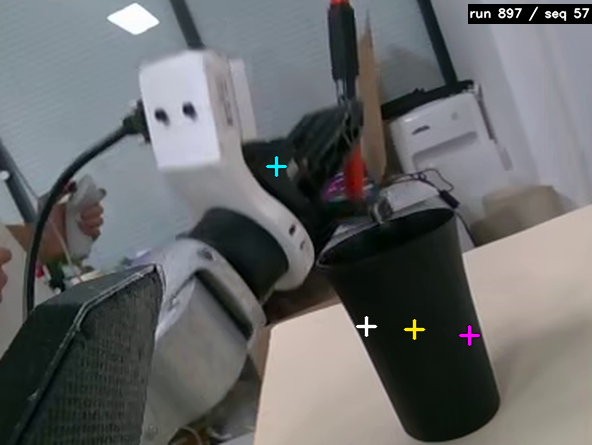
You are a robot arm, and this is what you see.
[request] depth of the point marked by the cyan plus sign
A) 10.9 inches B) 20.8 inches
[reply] A)
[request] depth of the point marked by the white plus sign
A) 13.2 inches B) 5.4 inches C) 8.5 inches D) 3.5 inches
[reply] A)
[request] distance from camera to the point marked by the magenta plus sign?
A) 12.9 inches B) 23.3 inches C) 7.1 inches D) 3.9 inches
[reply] A)
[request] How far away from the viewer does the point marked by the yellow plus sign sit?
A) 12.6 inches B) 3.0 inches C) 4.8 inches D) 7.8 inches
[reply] A)
